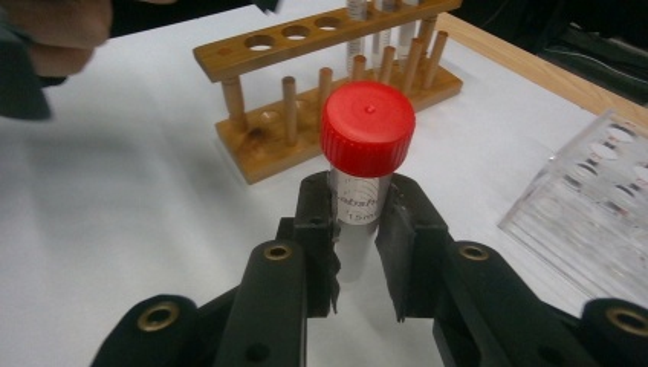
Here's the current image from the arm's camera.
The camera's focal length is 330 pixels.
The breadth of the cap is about 1.7 centimetres.
